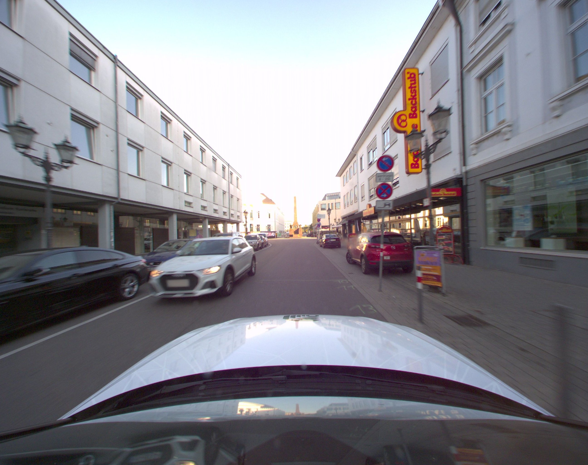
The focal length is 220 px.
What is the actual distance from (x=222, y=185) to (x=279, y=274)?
23918mm

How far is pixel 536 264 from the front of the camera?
644 centimetres

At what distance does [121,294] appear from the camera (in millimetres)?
5235

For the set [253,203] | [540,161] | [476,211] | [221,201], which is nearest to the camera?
[540,161]

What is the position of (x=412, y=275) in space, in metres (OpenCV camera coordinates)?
(1.95, 0.74, 3.75)

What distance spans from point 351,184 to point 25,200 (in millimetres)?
28676

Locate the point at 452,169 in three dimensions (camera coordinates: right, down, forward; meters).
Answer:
(6.99, -2.78, 9.99)

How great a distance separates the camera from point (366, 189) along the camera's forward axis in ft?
75.5

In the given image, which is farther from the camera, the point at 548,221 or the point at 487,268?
the point at 487,268

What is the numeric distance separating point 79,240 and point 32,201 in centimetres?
321

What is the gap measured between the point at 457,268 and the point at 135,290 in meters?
10.6

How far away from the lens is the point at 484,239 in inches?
330

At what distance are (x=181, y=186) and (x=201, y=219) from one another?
6.11 meters

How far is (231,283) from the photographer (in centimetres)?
558

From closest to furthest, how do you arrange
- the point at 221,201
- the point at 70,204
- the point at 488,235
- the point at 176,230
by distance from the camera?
the point at 488,235, the point at 70,204, the point at 176,230, the point at 221,201

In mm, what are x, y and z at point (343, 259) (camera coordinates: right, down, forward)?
(2551, 1582, 12414)

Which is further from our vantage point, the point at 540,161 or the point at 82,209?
the point at 82,209

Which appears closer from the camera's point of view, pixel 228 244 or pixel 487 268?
pixel 228 244

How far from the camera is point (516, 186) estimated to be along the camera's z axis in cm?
866

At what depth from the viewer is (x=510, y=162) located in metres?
7.16

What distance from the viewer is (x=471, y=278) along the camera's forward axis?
668cm

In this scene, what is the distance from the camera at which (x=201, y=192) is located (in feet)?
79.0

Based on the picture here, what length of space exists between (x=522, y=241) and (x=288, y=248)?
1782 centimetres
